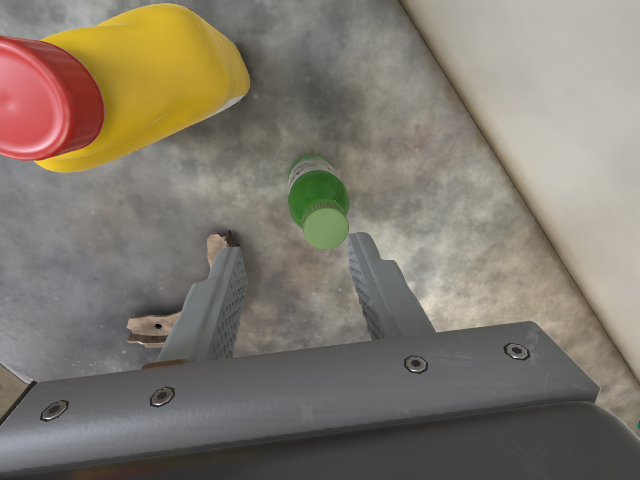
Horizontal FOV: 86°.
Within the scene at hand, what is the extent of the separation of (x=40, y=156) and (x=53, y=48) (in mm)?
38

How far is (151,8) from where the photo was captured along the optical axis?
158mm

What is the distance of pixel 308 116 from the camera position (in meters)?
0.34

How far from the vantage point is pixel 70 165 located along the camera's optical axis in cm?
18.0

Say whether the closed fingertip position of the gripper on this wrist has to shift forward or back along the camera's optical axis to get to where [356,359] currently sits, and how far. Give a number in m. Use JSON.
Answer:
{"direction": "back", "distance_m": 0.092}

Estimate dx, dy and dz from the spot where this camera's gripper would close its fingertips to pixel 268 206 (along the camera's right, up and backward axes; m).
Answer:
(-0.045, 0.045, -0.208)

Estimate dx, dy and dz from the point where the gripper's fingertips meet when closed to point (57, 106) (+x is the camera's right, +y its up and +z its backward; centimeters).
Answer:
(-7.6, 5.3, 5.0)

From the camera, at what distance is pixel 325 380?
0.221 feet

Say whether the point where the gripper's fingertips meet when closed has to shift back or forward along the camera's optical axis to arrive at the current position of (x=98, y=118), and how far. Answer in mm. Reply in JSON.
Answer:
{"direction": "back", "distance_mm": 32}

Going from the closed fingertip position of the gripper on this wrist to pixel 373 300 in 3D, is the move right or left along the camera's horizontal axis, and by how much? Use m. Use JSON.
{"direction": "right", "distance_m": 0.028}

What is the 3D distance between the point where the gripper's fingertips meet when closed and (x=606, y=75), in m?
0.18

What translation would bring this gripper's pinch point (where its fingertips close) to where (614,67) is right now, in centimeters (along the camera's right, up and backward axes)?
(15.2, 9.1, -0.1)

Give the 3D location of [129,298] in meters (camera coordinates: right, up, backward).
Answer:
(-0.223, -0.068, -0.402)

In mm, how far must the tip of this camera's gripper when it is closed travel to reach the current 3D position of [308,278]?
253

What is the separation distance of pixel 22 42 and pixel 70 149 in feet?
0.11

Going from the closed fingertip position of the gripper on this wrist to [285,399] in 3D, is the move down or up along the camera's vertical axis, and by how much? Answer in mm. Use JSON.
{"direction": "down", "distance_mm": 21}

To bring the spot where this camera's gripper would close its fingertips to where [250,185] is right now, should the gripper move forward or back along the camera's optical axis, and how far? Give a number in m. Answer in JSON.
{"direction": "forward", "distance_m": 0.196}

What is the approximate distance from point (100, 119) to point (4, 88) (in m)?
0.03

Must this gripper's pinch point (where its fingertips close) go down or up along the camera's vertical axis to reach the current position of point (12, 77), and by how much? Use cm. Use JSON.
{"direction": "up", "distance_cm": 6.0}

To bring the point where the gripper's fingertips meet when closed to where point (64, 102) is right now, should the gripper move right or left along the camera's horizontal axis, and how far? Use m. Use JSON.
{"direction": "left", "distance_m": 0.073}
